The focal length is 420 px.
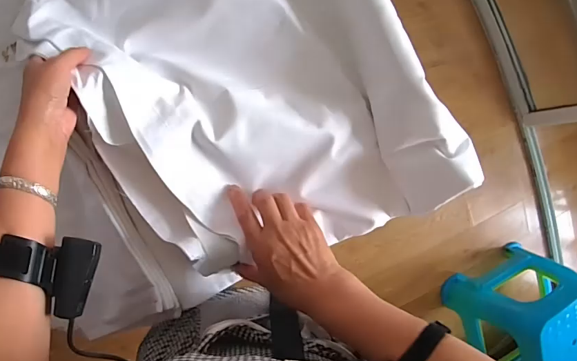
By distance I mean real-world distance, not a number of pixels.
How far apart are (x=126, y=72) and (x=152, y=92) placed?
0.120 ft

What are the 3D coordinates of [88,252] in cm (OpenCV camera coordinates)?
(-16.5, 5.8, 31.9)

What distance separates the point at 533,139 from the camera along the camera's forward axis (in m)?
1.49

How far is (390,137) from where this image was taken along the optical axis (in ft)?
1.66

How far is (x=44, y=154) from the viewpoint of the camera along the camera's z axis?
331 millimetres

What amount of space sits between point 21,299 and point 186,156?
0.23 m

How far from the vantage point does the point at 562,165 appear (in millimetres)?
1639

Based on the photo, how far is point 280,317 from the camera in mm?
459

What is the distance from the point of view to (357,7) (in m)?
0.46

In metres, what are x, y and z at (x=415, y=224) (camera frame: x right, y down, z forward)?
(0.440, 0.147, 1.410)

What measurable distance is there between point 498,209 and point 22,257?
1599 millimetres

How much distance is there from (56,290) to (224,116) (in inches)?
9.74

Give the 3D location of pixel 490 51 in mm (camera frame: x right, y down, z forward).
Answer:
(797, -518, 1482)

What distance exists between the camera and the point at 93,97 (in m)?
0.38

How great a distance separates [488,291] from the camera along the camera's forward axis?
50.64 inches

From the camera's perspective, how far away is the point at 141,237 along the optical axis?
48.6cm
